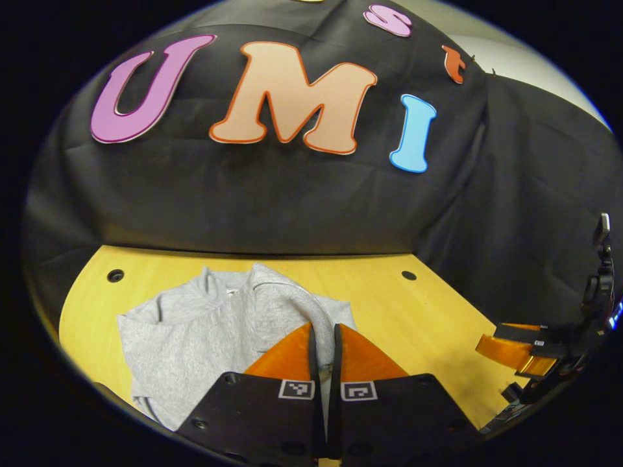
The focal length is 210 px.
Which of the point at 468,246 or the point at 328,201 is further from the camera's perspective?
the point at 468,246

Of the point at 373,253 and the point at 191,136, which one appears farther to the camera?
the point at 373,253

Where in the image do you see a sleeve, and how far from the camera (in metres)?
(293,311), 0.151 metres

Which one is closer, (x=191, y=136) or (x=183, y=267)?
(x=191, y=136)

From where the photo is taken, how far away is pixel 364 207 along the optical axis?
506mm

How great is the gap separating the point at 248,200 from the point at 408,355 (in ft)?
1.581

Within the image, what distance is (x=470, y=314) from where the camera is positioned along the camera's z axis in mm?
415

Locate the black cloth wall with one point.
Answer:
(278, 194)

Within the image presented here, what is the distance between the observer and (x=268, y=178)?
1.350ft

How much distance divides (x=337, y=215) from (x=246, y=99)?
1.182 ft

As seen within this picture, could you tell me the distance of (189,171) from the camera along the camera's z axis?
1.159ft

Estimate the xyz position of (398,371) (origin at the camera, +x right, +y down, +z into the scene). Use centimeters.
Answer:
(3.8, 7.3, 7.0)

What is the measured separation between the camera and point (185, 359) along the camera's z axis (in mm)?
211

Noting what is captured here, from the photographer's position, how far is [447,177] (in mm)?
528

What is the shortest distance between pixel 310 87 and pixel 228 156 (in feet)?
0.746

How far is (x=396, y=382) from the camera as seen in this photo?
0.193ft

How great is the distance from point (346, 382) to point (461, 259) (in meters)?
0.821

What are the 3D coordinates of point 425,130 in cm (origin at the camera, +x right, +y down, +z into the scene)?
(29.4, -31.7, 42.6)

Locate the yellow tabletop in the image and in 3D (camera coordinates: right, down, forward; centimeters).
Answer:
[407,323], at (20.8, 22.6, 37.9)

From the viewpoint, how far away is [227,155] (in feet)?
1.185

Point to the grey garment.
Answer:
(200, 344)
